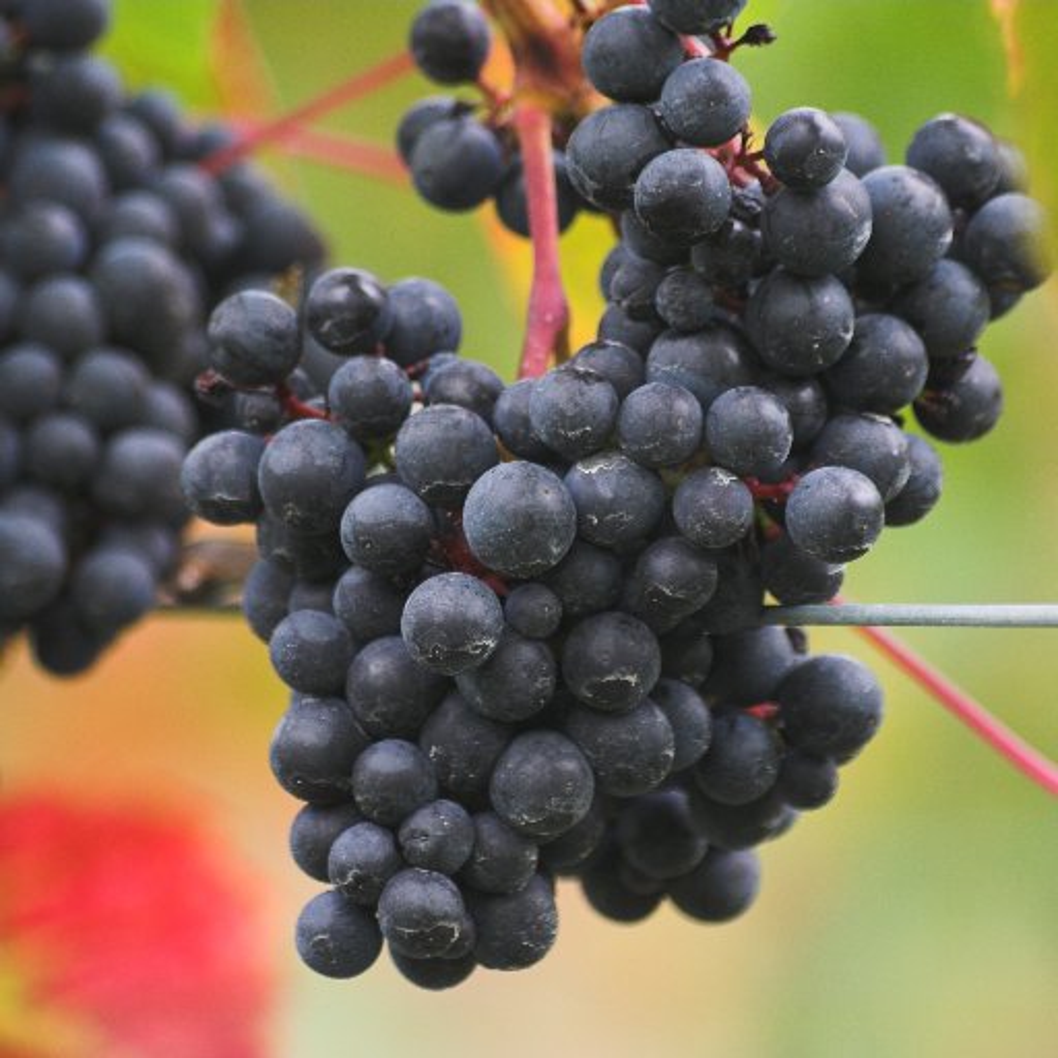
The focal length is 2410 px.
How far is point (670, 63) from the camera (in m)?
0.298
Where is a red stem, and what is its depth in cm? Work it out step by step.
Pixel: (544, 246)
Edge pixels: (536, 106), (546, 368)
Apparent size = sqrt((546 - 536)^2 + (368 - 106)^2) = 262 px
Actual size ≈ 3.6 cm
Depth = focal length * actual size / apparent size = 2410 * 3.6 / 262 = 33.1 cm
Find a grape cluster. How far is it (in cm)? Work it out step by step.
Pixel: (507, 635)
Edge pixels: (271, 294), (711, 920)
Apparent size = sqrt((711 - 271)^2 + (920 - 294)^2) = 765 px
Actual size ≈ 9.5 cm
Depth = focal length * actual size / apparent size = 2410 * 9.5 / 765 = 29.9 cm
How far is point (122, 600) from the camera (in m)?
0.408
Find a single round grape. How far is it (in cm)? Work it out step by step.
Pixel: (904, 226)
Edge pixels: (897, 284), (910, 168)
Apparent size = sqrt((910 - 897)^2 + (284 - 168)^2) = 117 px
Actual size ≈ 1.5 cm
Depth = focal length * actual size / apparent size = 2410 * 1.5 / 117 = 30.9 cm
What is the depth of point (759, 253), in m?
0.299
